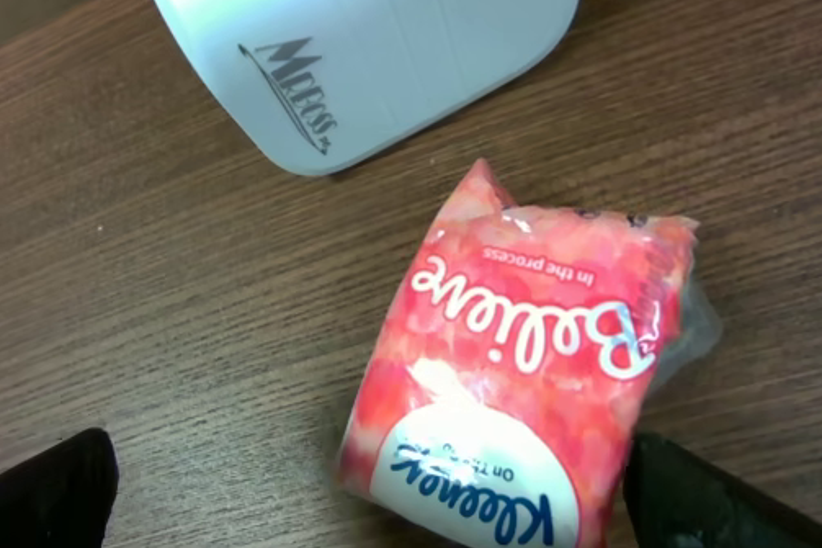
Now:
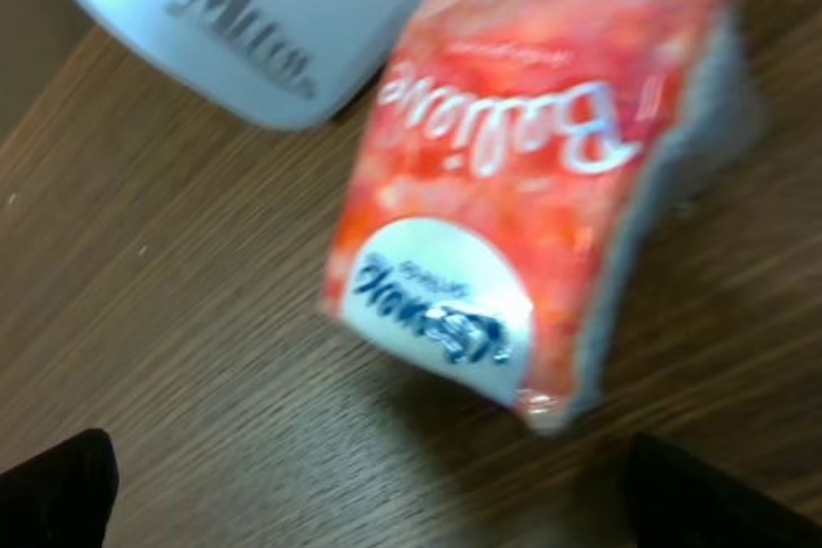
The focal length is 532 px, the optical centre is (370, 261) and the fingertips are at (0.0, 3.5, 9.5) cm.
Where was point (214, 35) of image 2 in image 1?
[272, 80]
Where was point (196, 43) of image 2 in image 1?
[251, 81]
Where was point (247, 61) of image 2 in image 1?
[287, 108]
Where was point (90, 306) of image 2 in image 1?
[22, 264]
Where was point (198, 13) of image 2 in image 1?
[263, 60]
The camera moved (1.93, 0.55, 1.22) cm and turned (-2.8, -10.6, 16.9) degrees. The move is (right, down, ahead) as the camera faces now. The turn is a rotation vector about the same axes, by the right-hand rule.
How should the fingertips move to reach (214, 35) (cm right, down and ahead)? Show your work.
Match in image 1: (272, 80)
Lens distortion: small
Without the rotation = (272, 80) rotated by (2.8, 10.6, -16.9) degrees = (318, 78)
Shift in x = 318 − 214 = 104 px
Pixels from centre = 318 − 370 = -52 px
Depth = (focal length × move right − pixels from centre × move ahead) ÷ shift = (532 × 1.93 − (-52) × 1.22) ÷ 104 = (1026.76 − (-63.44)) ÷ 104 = 1090.2 ÷ 104 = 10.5 cm
Right of the camera = (x − centre x) × depth ÷ focal length = (214 − 370) × 10.5 ÷ 532 = -3.1 cm
Down from the camera = (y − centre y) × depth ÷ focal length = (35 − 261) × 10.5 ÷ 532 = -4.5 cm
Offset = (right, down, depth) − fingertips = (-3.1, -4.5, 10.5) − (0.0, 3.5, 9.5) = (-3.1, -8.0, 1.0) cm
Between the fingers? no
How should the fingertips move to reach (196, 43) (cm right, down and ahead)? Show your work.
Match in image 1: (251, 81)
Lens distortion: small
Without the rotation = (251, 81) rotated by (2.8, 10.6, -16.9) degrees = (299, 86)
Shift in x = 299 − 196 = 103 px
Pixels from centre = 299 − 370 = -71 px
Depth = (focal length × move right − pixels from centre × move ahead) ÷ shift = (532 × 1.93 − (-71) × 1.22) ÷ 103 = (1026.76 − (-86.62)) ÷ 103 = 1113.38 ÷ 103 = 10.8 cm
Right of the camera = (x − centre x) × depth ÷ focal length = (196 − 370) × 10.8 ÷ 532 = -3.5 cm
Down from the camera = (y − centre y) × depth ÷ focal length = (43 − 261) × 10.8 ÷ 532 = -4.4 cm
Offset = (right, down, depth) − fingertips = (-3.5, -4.4, 10.8) − (0.0, 3.5, 9.5) = (-3.5, -7.9, 1.3) cm
Between the fingers? no
